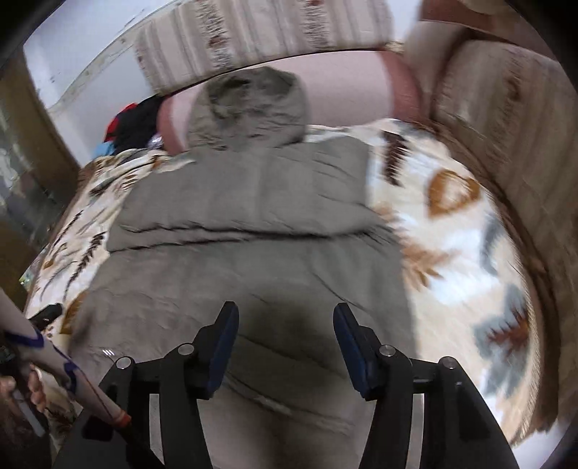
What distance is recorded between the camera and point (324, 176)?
250 mm

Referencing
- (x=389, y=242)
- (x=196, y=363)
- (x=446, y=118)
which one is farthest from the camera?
(x=446, y=118)

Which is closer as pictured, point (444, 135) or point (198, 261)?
point (198, 261)

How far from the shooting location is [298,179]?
251 mm

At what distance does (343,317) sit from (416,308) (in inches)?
5.89

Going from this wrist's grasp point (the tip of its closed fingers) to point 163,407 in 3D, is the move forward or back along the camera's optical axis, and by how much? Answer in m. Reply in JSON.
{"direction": "back", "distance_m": 0.084}

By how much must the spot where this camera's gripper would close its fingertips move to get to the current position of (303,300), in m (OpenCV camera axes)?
(0.016, 0.014, 0.080)

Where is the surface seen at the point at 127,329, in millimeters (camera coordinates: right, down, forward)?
(-207, 106, 221)

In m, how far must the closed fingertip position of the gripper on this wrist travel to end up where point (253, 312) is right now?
0.09

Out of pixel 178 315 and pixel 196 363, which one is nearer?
pixel 196 363

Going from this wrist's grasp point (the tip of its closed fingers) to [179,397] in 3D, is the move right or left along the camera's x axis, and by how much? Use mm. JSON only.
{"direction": "left", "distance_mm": 34}

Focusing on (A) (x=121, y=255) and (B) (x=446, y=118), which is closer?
(A) (x=121, y=255)

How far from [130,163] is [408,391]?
0.82m

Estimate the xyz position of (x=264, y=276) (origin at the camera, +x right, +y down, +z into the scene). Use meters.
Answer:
(-0.023, 0.031, 0.238)

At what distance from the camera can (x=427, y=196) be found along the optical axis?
284 millimetres

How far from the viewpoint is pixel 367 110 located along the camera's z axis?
1.450ft

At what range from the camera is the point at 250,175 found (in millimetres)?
275

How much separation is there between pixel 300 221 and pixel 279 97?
36.4cm

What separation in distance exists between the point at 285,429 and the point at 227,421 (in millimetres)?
50

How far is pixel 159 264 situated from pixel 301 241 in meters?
0.20

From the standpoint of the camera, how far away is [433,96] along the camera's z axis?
382mm

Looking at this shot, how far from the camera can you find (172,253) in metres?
0.29

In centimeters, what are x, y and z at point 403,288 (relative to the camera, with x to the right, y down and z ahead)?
(10.5, 3.6, 17.6)

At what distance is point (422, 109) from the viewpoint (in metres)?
0.41

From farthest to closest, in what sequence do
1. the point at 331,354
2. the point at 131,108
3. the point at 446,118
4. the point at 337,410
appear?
the point at 131,108 > the point at 446,118 > the point at 331,354 > the point at 337,410

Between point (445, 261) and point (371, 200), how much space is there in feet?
0.45

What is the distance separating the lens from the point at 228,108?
1.376 ft
